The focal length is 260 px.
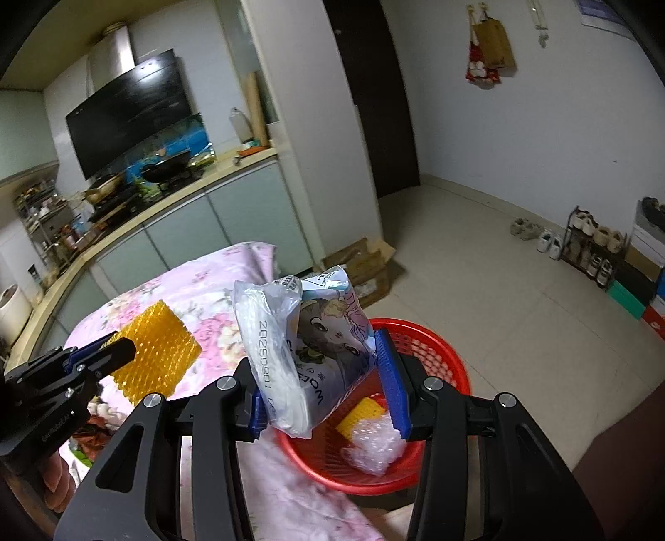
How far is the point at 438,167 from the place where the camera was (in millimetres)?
2005

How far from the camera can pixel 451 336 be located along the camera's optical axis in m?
0.965

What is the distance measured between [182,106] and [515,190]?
2.254m

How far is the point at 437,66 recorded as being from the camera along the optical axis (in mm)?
1322

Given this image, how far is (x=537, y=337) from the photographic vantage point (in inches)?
31.39

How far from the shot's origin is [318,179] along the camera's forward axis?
39.12 inches

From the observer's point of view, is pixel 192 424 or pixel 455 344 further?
pixel 455 344

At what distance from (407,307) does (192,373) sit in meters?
1.027

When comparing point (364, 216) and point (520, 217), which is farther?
point (520, 217)

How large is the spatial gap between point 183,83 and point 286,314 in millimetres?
1820

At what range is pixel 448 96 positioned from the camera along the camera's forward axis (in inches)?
56.69

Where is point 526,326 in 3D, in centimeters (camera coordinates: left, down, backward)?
(-86.1, 23.3, -86.0)

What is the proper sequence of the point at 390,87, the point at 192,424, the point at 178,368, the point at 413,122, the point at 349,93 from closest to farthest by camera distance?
the point at 192,424, the point at 178,368, the point at 349,93, the point at 390,87, the point at 413,122

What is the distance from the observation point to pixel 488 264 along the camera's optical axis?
1.216m

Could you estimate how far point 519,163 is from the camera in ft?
4.095

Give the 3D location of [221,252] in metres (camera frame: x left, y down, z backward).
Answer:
(0.246, -0.047, -0.542)

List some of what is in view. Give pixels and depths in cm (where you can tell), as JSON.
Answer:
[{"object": "net", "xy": [156, 352]}, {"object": "printed plastic snack bag", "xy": [308, 341], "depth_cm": 9.6}, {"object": "red basket", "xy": [441, 354], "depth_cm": 25.7}, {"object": "shoe rack", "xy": [594, 241]}]

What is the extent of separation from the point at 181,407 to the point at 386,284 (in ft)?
3.910
